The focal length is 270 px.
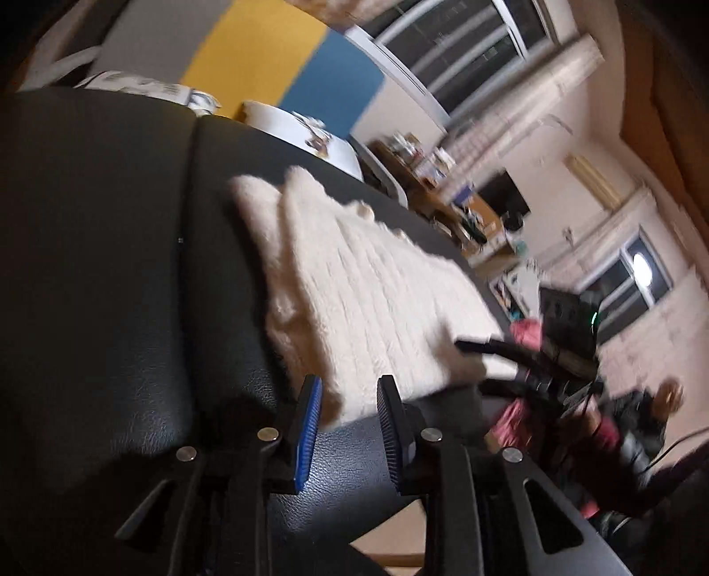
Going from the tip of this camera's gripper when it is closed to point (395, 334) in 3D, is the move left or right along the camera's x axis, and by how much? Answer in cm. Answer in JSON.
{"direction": "right", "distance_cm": 3.7}

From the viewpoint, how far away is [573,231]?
7.292 feet

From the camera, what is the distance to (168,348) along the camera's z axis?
12.5 centimetres

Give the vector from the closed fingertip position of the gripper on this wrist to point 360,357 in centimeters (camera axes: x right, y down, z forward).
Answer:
(0.7, -0.4, 4.3)

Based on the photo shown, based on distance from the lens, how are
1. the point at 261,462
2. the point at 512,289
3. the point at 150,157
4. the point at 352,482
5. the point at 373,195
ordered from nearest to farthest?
the point at 261,462 < the point at 352,482 < the point at 150,157 < the point at 373,195 < the point at 512,289

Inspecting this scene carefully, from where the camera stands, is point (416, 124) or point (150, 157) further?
point (416, 124)

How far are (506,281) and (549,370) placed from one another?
9.243ft

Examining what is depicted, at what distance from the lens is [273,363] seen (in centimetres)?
16.7

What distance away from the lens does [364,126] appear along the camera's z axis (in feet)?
4.227

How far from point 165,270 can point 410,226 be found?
1.812 feet

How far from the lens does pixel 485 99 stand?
1.322 metres

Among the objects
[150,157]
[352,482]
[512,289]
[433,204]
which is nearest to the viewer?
[352,482]

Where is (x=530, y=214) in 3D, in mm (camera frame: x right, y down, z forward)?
(2063, -1081, 2464)

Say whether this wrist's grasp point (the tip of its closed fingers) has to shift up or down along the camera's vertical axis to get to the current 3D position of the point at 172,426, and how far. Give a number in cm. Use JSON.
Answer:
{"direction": "down", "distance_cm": 2.3}

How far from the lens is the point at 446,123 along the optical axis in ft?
4.969

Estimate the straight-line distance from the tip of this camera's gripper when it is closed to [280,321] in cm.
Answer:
6.3

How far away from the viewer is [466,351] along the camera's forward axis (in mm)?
289

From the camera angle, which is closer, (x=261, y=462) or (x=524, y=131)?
(x=261, y=462)

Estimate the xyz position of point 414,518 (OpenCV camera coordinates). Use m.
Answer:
(0.049, 0.156, 0.155)

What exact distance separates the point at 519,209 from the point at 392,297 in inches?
115.12

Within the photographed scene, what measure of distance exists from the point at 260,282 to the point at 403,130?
5.416ft

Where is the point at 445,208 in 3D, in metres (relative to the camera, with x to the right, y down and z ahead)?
(0.529, -0.559, 1.368)

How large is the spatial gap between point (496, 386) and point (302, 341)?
0.154 meters

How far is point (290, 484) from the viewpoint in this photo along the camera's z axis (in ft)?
0.209

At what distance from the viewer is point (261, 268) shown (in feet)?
0.678

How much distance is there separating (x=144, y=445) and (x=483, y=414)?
35.5 cm

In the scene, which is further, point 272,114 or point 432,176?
point 432,176
